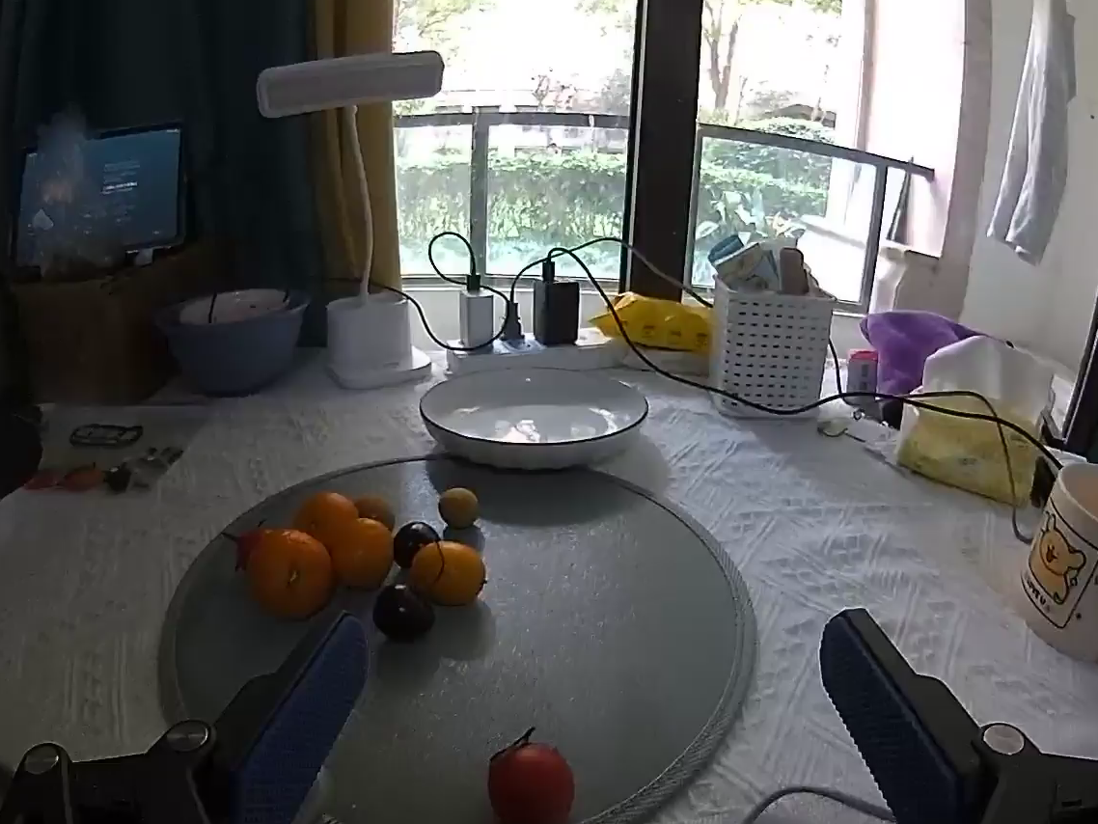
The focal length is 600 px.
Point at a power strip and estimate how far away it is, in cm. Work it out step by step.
Location: (596, 351)
Edge pixels: (448, 354), (625, 346)
Span in the image = sqrt((625 - 448)**2 + (354 - 346)**2) = 177 px
True span ~ 18.9 cm
Depth = focal length * true span / span in the image = 600 * 18.9 / 177 = 64.1 cm
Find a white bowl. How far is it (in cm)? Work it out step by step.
Location: (542, 417)
Edge pixels: (421, 416), (641, 421)
Span in the image = sqrt((641 - 421)**2 + (421 - 416)**2) = 220 px
True span ~ 17.0 cm
Depth = focal length * true span / span in the image = 600 * 17.0 / 220 = 46.4 cm
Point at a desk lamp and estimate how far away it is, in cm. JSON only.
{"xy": [370, 346], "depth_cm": 58.3}
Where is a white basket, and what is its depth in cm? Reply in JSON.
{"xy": [768, 338], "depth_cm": 49.4}
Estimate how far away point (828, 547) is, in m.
0.345
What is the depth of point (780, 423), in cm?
51.7
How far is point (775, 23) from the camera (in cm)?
192.1
